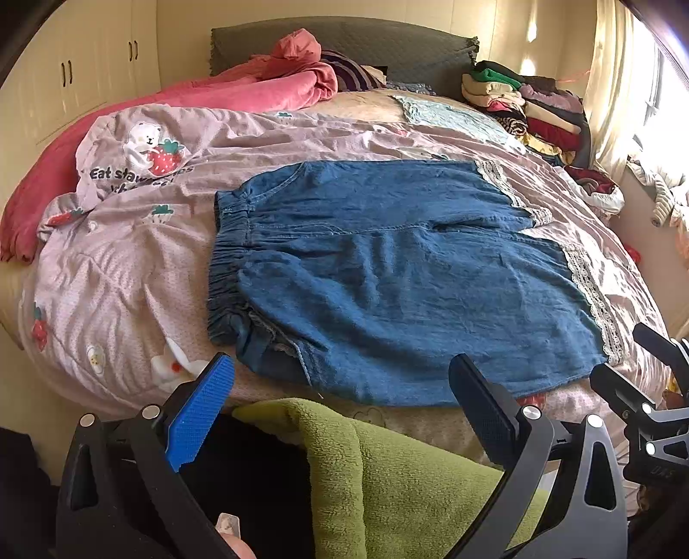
further back: the spot at 519,321 or the spot at 474,229: the spot at 474,229
camera depth of the bed at pixel 129,275: 229 millimeters
measured depth of the spot at 148,369: 185 millimeters
measured depth of the spot at 364,434: 142 millimeters
distance camera to the spot at 428,248: 263 millimeters
lens-to-spot at 331,245 distance: 253 millimeters
range to the spot at 438,226: 301 millimeters
